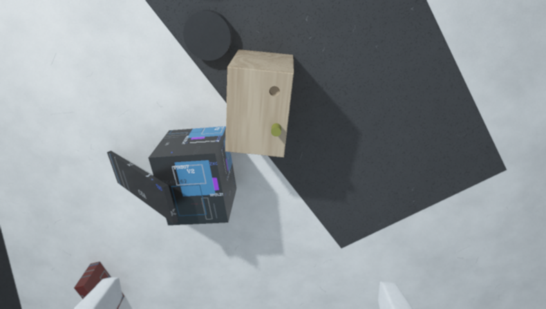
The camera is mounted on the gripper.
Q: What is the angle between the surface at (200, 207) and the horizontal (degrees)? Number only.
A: 0
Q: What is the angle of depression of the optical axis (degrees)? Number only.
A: 62
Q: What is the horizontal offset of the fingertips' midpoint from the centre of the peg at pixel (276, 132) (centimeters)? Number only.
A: 3.9
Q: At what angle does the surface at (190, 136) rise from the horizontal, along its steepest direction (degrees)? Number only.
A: 90
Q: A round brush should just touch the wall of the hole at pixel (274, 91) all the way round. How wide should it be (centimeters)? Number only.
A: 0.9
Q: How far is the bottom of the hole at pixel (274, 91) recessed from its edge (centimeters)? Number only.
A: 0.5
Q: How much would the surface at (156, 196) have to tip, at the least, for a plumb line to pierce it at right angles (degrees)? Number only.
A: 42
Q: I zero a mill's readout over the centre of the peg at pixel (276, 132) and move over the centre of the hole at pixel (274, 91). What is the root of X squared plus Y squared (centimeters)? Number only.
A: 3.3
